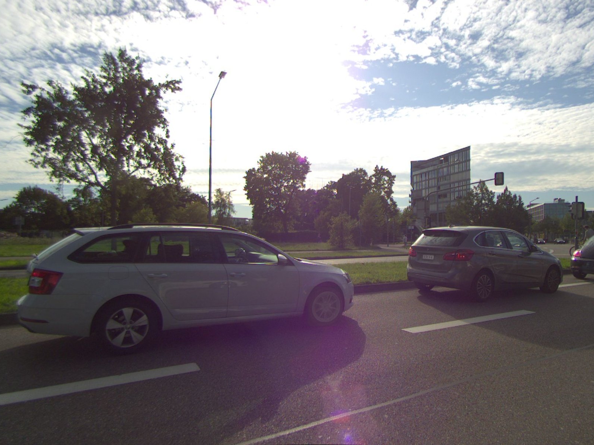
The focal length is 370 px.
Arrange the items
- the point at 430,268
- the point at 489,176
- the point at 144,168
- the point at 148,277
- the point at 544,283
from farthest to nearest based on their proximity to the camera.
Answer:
the point at 489,176, the point at 144,168, the point at 544,283, the point at 430,268, the point at 148,277

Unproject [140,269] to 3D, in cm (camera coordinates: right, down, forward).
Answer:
(-183, 53, 439)

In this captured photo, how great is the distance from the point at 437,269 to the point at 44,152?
2139 cm

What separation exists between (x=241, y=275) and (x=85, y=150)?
66.4 feet

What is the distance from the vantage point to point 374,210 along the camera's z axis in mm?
43583

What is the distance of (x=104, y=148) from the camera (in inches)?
853

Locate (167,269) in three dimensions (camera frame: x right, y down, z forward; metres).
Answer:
(-1.57, 0.55, 4.53)

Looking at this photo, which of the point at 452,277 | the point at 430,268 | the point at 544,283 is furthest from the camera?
the point at 544,283

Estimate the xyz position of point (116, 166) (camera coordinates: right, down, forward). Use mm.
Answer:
(-9329, -2790, 19614)

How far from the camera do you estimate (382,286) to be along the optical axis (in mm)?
8811

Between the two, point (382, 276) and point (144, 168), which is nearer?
point (382, 276)

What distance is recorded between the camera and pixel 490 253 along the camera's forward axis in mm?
7672

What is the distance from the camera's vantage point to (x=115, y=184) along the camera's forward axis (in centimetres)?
2231

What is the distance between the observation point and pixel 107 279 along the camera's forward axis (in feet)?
13.9

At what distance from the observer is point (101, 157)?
64.5 feet

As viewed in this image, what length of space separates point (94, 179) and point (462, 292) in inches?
758

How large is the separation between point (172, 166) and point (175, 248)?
1749cm

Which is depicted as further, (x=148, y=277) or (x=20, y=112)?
(x=20, y=112)

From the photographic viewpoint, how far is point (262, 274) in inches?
200

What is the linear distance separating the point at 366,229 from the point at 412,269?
32188mm

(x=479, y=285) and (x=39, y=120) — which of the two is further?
(x=39, y=120)

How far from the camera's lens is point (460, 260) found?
7278 millimetres

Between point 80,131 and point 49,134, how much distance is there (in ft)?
4.37
